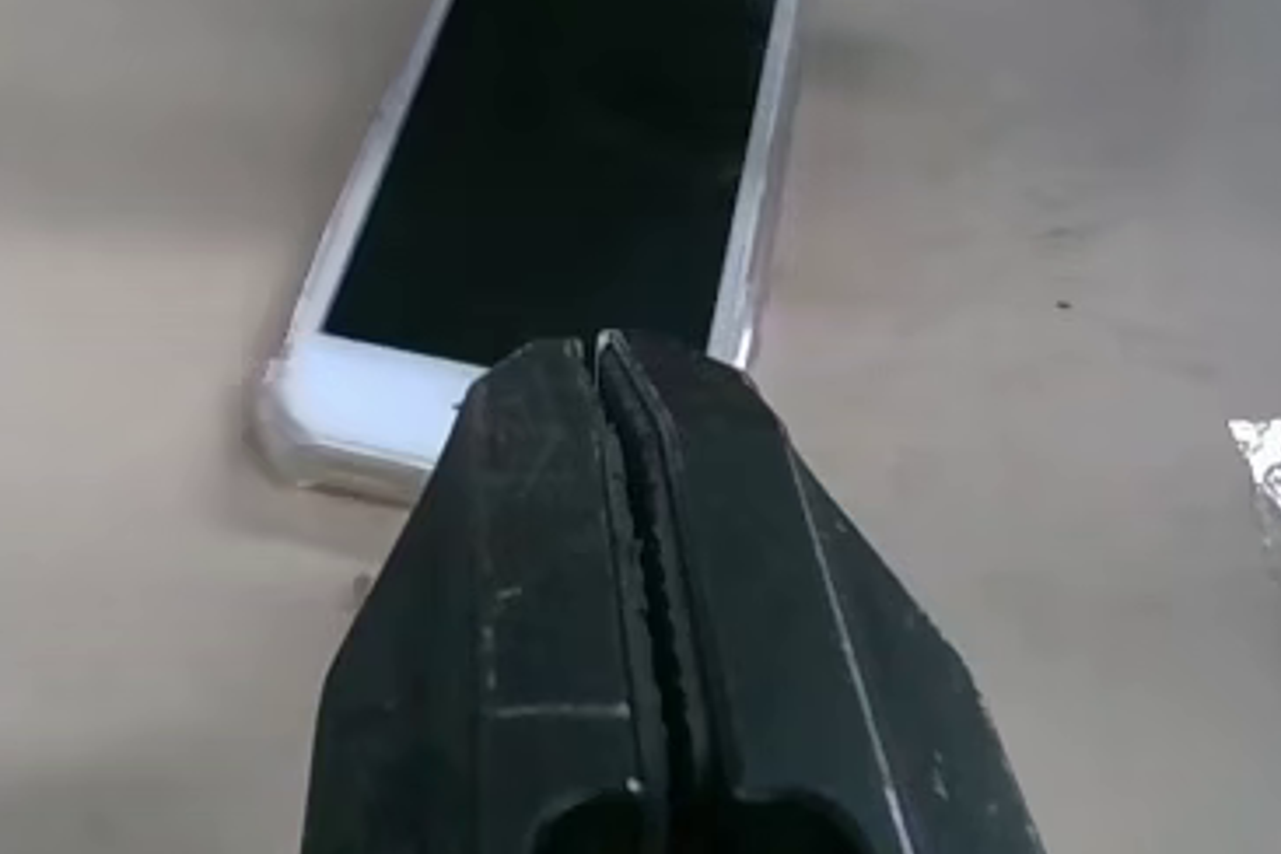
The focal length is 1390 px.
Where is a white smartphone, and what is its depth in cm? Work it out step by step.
Position in the image: (572, 162)
Edges: (357, 158), (771, 227)
Span in pixels = √((771 - 357)² + (227 - 158)²) = 420 px
Physical span ≈ 6.2 cm
Distance from the camera = focal length · physical span / span in pixels = 1390 · 6.2 / 420 = 20.5 cm
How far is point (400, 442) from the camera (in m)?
0.177
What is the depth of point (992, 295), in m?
0.197
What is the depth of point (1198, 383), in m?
0.185
